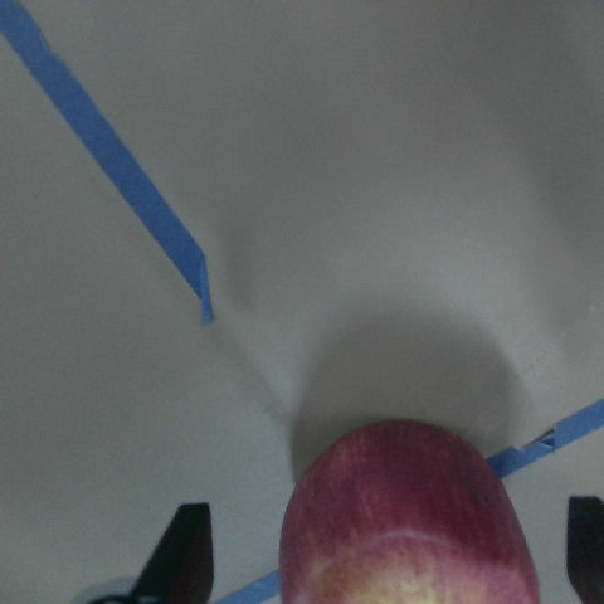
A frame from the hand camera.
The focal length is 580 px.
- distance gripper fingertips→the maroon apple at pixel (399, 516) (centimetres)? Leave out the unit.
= 0.5
